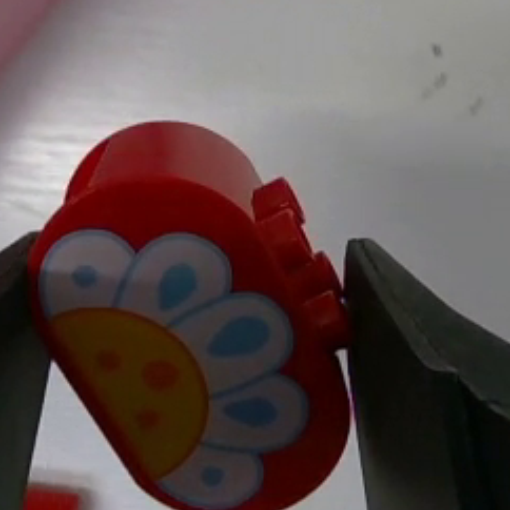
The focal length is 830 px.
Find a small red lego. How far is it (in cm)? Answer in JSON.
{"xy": [192, 319], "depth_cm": 12.5}
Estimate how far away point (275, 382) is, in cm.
12.9
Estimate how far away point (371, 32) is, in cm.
26.3
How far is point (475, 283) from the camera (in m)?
0.263
